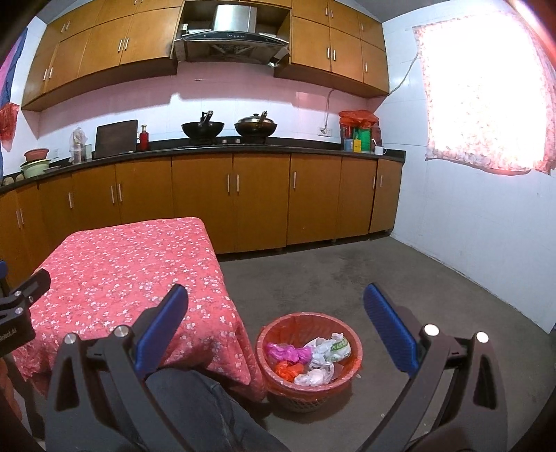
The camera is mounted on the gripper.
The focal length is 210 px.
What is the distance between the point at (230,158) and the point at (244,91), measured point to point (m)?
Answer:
0.86 m
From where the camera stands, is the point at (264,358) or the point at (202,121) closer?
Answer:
the point at (264,358)
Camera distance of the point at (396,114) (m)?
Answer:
1.67 m
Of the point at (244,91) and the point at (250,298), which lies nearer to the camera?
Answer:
the point at (250,298)
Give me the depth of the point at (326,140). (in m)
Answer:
2.02 m
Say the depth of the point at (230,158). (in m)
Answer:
1.24 m
